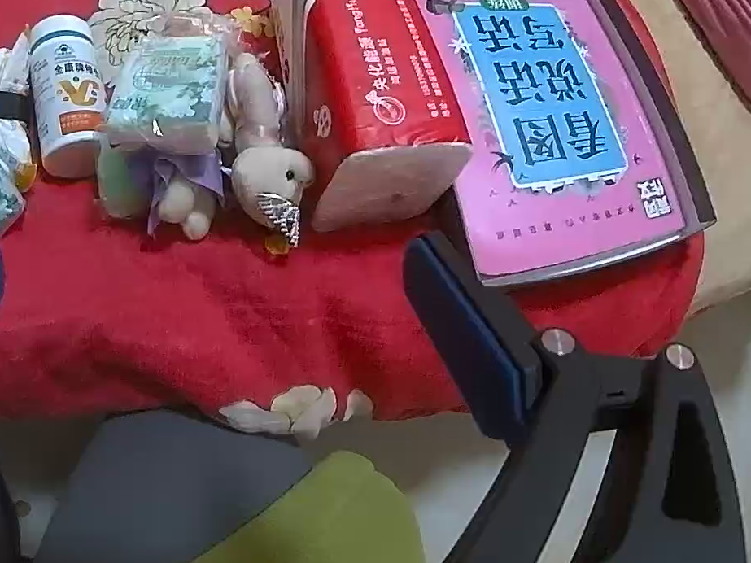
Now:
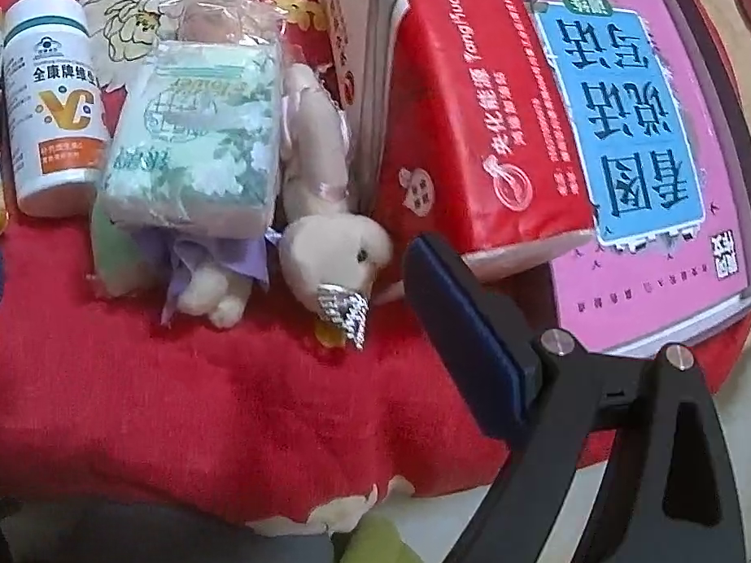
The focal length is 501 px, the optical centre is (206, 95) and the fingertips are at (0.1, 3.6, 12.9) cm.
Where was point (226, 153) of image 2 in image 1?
[185, 95]
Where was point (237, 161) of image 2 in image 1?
[192, 98]
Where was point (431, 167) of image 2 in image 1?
[330, 104]
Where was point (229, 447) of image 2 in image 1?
[202, 331]
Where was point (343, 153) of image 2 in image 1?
[278, 110]
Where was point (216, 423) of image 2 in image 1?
[191, 312]
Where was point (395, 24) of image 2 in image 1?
[306, 14]
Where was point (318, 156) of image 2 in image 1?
[256, 107]
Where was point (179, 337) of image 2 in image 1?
[162, 249]
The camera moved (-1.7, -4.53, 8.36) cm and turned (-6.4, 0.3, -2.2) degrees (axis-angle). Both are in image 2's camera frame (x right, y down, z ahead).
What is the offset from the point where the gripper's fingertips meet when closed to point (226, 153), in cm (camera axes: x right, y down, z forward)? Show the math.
Same point in image 1: (185, 95)
Lens distortion: small
With the camera's turn undone = (185, 95) rotated by (6.4, -0.3, 2.2) degrees = (183, 38)
Shift in y = 38 - 153 = -115 px
Pixels from centre = 38 - 95 = -57 px
Depth = (focal length * move down - pixels from centre * move ahead) / shift = (501 * (-4.53) - (-57) * 8.36) / (-115) = (-2269.53 - (-476.52)) / (-115) = -1793.01 / (-115) = 15.6 cm
Right of the camera = (x - centre x) * depth / focal length = (226 - 206) * 15.6 / 501 = 0.6 cm
Down from the camera = (y - centre y) * depth / focal length = (153 - 95) * 15.6 / 501 = 1.8 cm
Offset = (right, down, depth) - fingertips = (0.6, 1.8, 15.6) - (0.1, 3.6, 12.9) = (0.5, -1.8, 2.7) cm
Between the fingers? no
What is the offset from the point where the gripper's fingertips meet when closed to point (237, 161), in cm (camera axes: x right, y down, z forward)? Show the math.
Same point in image 1: (192, 98)
Lens distortion: small
With the camera's turn undone = (192, 98) rotated by (6.4, -0.3, 2.2) degrees = (190, 41)
Shift in y = 41 - 161 = -120 px
Pixels from centre = 41 - 95 = -54 px
Depth = (focal length * move down - pixels from centre * move ahead) / shift = (501 * (-4.53) - (-54) * 8.36) / (-120) = (-2269.53 - (-451.44)) / (-120) = -1818.09 / (-120) = 15.2 cm
Right of the camera = (x - centre x) * depth / focal length = (237 - 206) * 15.2 / 501 = 0.9 cm
Down from the camera = (y - centre y) * depth / focal length = (161 - 95) * 15.2 / 501 = 2.0 cm
Offset = (right, down, depth) - fingertips = (0.9, 2.0, 15.2) - (0.1, 3.6, 12.9) = (0.8, -1.6, 2.3) cm
Between the fingers? no
